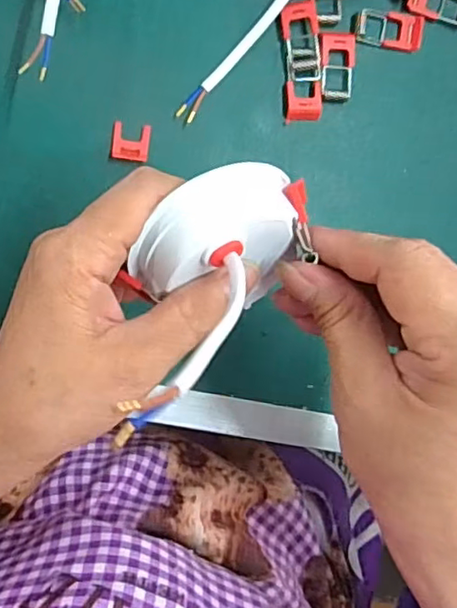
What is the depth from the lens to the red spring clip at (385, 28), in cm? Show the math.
Opposite edges: (354, 25), (423, 35)
Physical size across the line of sight ≈ 3.7 cm
Apparent size = sqrt((423 - 354)^2 + (35 - 25)^2) = 70 px
Focal length ≈ 600 px
Depth = focal length * physical size / apparent size = 600 * 3.7 / 70 = 31.7 cm
